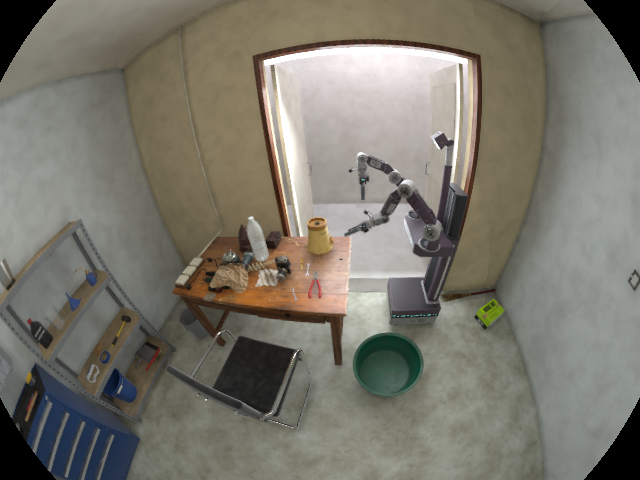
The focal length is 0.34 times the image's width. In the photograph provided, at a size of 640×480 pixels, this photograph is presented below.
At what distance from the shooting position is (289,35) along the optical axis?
92.3 cm

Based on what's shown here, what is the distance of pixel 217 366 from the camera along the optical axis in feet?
4.927

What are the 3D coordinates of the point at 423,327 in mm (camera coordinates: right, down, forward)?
(925, 782, 1660)

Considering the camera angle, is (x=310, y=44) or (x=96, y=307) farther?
(x=96, y=307)

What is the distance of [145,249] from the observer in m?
1.719

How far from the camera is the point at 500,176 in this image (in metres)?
1.210

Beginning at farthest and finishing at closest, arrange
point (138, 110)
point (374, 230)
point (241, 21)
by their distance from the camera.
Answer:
1. point (374, 230)
2. point (138, 110)
3. point (241, 21)

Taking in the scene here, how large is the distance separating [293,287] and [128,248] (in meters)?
1.731

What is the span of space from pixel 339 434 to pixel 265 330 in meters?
1.126

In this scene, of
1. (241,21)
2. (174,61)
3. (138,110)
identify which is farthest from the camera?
(138,110)

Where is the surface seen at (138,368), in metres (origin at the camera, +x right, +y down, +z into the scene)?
(-1.750, 1.239, 1.273)

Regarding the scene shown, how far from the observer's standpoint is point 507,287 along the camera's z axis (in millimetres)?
1567

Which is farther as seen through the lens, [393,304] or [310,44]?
[393,304]

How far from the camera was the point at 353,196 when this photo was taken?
3734mm

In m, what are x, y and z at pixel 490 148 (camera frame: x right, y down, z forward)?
(1.244, -0.668, 1.119)

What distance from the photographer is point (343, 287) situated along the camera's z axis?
119.3 cm

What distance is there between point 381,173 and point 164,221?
3267 millimetres

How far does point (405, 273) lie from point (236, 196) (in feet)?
6.213

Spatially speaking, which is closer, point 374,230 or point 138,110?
point 138,110

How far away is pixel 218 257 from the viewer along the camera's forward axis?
1546mm

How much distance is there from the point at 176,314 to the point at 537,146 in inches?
153.75

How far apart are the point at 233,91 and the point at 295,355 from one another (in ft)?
5.684

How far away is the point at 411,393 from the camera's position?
3.929 feet
